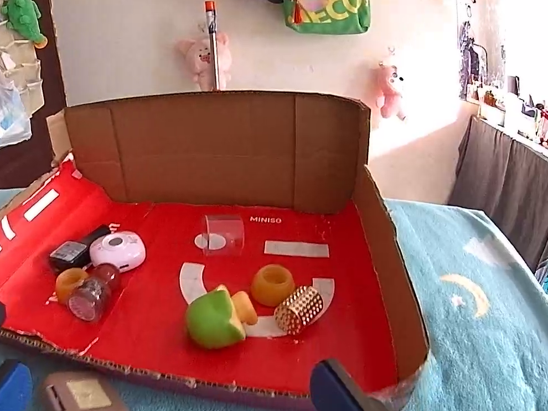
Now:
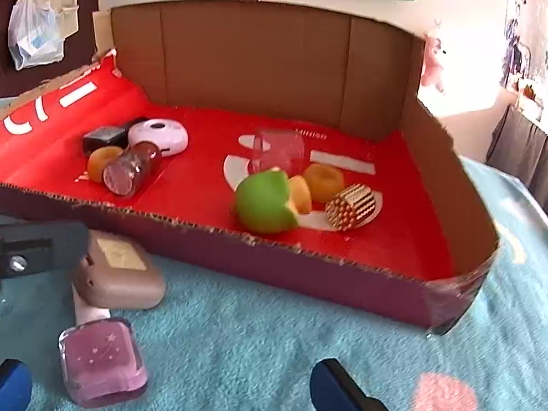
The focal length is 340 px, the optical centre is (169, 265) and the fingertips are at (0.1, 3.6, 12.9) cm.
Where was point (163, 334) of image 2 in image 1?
out of view
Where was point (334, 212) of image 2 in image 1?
[283, 317]
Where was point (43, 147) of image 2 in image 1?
[13, 269]
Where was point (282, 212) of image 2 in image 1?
[228, 331]
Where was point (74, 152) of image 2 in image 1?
[42, 269]
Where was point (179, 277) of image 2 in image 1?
[142, 403]
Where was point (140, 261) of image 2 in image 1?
[106, 397]
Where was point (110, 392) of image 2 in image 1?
out of view
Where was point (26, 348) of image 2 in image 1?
out of view
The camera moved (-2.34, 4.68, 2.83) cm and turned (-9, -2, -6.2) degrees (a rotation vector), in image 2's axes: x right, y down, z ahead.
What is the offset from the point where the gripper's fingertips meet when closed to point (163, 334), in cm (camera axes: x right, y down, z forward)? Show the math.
In image 1: out of view, so can't triangulate
Estimated depth ≈ 16.7 cm
Right of the camera = (x − centre x) × depth ÷ focal length = (163 − 169) × 16.7 ÷ 340 = -0.3 cm
Down from the camera = (y − centre y) × depth ÷ focal length = (334 − 265) × 16.7 ÷ 340 = 3.4 cm
Offset = (right, down, depth) − fingertips = (-0.3, 3.4, 16.7) − (0.1, 3.6, 12.9) = (-0.4, -0.2, 3.8) cm
If I closed now, would that point be between the fingertips? no
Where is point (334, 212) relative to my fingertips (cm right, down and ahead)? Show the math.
In image 1: (283, 317)
Lens distortion: too large to triangulate
Estimated depth ≈ 20.7 cm
Right of the camera ≈ 11.1 cm
Down from the camera ≈ -3.5 cm
Offset = (right, down, depth) − fingertips = (11.1, -3.5, 20.7) − (0.1, 3.6, 12.9) = (11.0, -7.1, 7.8) cm
If I closed now, would that point be between the fingertips? no
